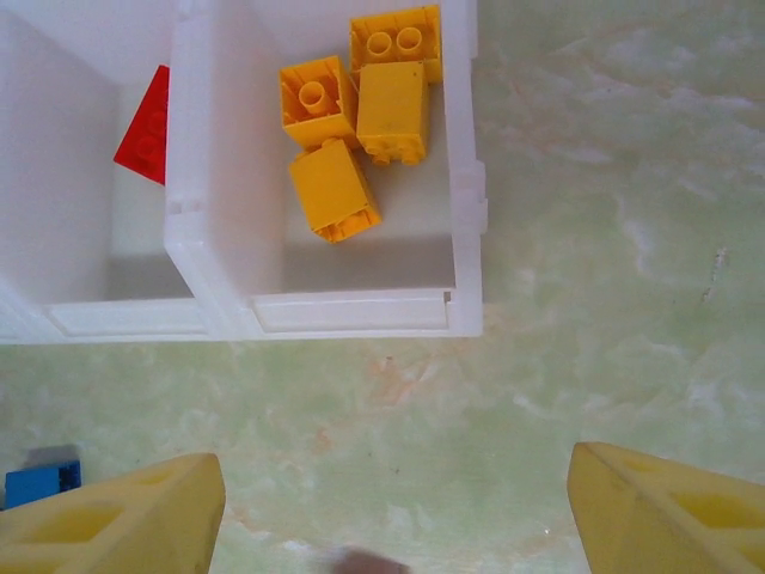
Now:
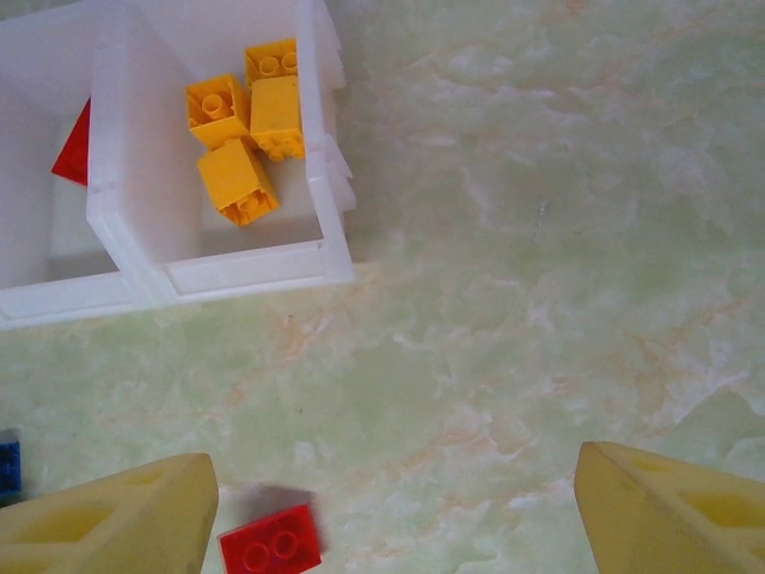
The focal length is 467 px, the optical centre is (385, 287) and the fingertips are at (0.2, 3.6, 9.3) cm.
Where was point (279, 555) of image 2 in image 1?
out of view
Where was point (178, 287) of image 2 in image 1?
[264, 323]
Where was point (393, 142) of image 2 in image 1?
[527, 153]
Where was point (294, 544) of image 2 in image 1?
out of view
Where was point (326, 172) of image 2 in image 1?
[478, 217]
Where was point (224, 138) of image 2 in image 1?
[323, 137]
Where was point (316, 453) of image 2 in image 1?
[413, 522]
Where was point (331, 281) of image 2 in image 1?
[455, 335]
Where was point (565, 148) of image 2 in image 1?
[759, 181]
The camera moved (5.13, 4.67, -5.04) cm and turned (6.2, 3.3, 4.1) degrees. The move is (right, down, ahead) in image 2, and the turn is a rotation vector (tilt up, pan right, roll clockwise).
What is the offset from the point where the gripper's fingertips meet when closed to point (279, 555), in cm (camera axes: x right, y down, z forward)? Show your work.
In image 1: out of view, so can't triangulate
Depth by eye ≈ 24.8 cm
Right of the camera ≈ -5.7 cm
Down from the camera ≈ 14.4 cm
From the fingertips = (right, down, depth) - fingertips = (-5.7, 14.4, 24.8) - (0.2, 3.6, 9.3) = (-5.9, 10.8, 15.5) cm
Would closing now pinch that exact spot? no
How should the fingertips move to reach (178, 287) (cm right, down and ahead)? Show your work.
In image 1: (264, 323)
Lens distortion: small
Without the rotation = (264, 323) rotated by (-6.2, -3.3, -4.1) degrees = (238, 385)
Disparity in y = 385 - 287 = 98 px
Pixels from centre = 385 - 287 = 98 px
Depth = (focal length × move down - pixels from centre × move ahead) / disparity = (467 × 4.67 - 98 × (-5.04)) / 98 = (2180.89 - (-493.92)) / 98 = 2674.81 / 98 = 27.3 cm
Right of the camera = (x - centre x) × depth / focal length = (178 - 385) × 27.3 / 467 = -12.1 cm
Down from the camera = (y - centre y) × depth / focal length = (287 - 287) × 27.3 / 467 = 0.0 cm
From the fingertips = (right, down, depth) - fingertips = (-12.1, 0.0, 27.3) - (0.2, 3.6, 9.3) = (-12.3, -3.6, 18.0) cm
Would closing now pinch that exact spot? no
